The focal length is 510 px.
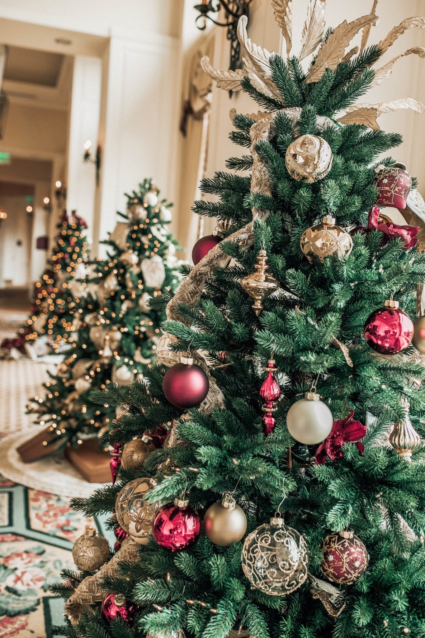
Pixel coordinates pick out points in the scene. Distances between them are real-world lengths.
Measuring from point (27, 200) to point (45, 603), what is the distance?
1506 cm

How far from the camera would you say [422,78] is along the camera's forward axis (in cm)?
157

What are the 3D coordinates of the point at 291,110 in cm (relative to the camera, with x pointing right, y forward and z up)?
(15, 96, 39)

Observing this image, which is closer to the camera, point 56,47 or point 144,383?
point 144,383

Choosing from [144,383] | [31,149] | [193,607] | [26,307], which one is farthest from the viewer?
[26,307]

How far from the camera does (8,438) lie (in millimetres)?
3203

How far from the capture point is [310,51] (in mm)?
983

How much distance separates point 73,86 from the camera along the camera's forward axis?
5793mm

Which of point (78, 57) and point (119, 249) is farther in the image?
point (78, 57)

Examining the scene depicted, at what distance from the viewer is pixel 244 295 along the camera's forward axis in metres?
0.96

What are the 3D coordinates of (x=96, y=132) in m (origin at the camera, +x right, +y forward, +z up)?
(-1.33, 5.91, 2.14)

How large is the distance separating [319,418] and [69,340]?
3.65 metres

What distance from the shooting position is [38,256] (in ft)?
36.3

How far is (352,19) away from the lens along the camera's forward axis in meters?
1.64

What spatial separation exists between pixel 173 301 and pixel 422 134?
1.02m

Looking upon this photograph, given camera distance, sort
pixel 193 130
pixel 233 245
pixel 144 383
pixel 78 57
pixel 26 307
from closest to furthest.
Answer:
1. pixel 233 245
2. pixel 144 383
3. pixel 193 130
4. pixel 78 57
5. pixel 26 307

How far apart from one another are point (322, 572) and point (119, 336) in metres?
1.98

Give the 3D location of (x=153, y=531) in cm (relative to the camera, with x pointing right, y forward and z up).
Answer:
(-10, 84, -35)

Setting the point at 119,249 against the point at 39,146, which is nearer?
the point at 119,249

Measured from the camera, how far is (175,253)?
9.69 feet

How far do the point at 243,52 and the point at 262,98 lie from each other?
0.19 meters

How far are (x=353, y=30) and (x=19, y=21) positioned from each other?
3.89 metres

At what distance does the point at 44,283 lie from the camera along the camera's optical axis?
6.16 meters
